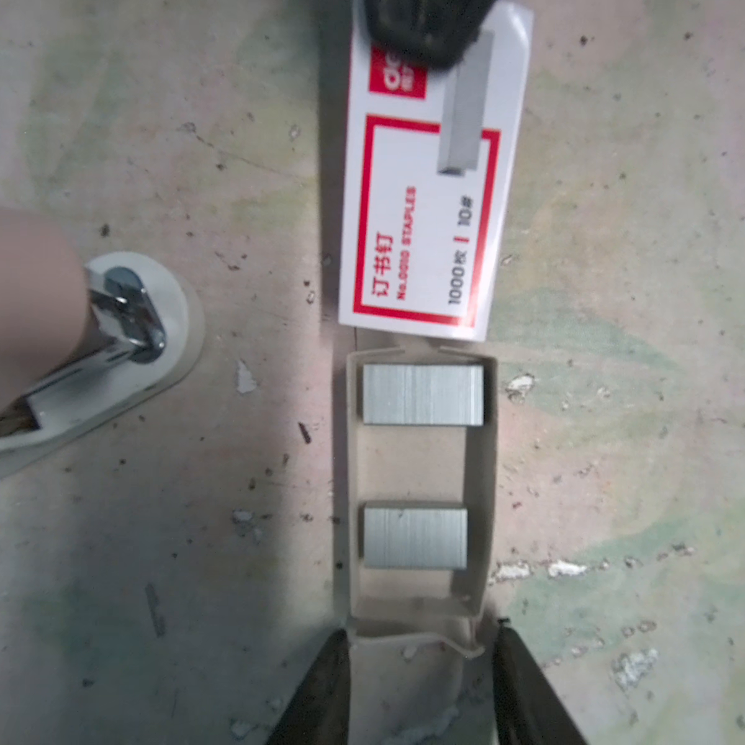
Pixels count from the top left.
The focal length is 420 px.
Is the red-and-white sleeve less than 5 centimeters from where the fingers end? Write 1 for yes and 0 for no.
0
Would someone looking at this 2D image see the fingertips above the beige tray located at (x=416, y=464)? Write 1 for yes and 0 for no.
0
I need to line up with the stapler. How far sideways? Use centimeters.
left by 7.7 centimeters
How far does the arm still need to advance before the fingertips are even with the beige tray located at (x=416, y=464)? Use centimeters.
1.9 centimeters
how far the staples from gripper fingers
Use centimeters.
5.3 centimeters
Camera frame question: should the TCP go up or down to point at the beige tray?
up
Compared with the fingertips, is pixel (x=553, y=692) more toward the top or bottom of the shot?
bottom
